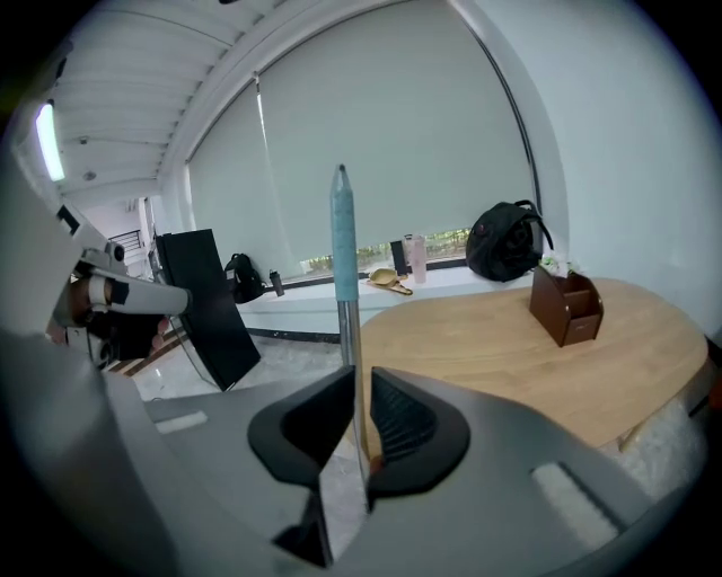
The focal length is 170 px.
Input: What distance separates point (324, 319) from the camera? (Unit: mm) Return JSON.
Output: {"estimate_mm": 1153}
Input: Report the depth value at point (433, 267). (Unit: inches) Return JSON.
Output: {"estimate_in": 42}
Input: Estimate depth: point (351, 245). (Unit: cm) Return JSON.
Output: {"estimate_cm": 9}
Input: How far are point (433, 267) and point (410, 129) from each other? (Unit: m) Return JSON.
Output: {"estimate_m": 0.85}
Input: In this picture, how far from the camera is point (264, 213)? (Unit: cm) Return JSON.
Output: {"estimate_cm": 126}
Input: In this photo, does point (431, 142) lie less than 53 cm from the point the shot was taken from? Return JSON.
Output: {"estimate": false}
